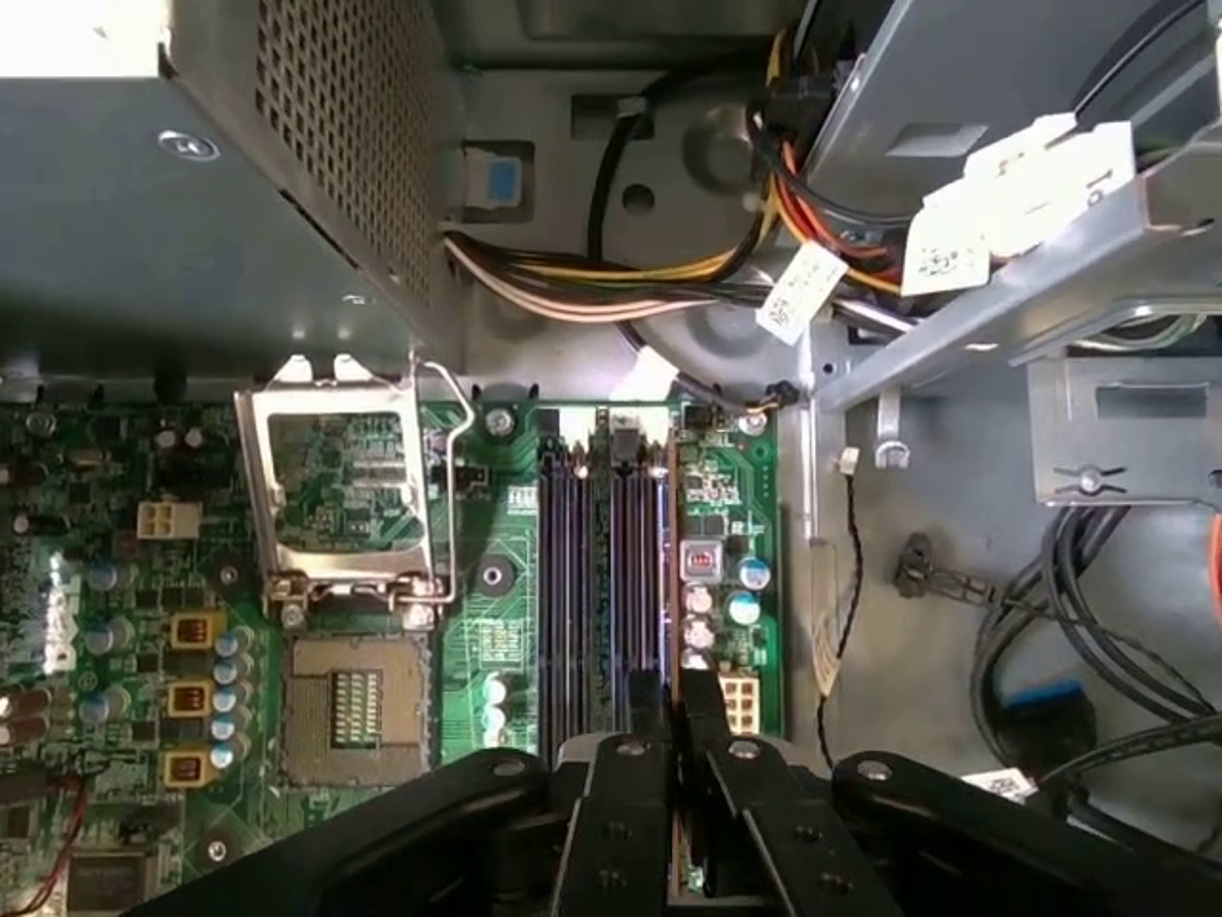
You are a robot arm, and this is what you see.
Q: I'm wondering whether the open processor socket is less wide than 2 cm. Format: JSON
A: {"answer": false}
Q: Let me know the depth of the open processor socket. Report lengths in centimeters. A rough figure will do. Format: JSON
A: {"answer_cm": 21}
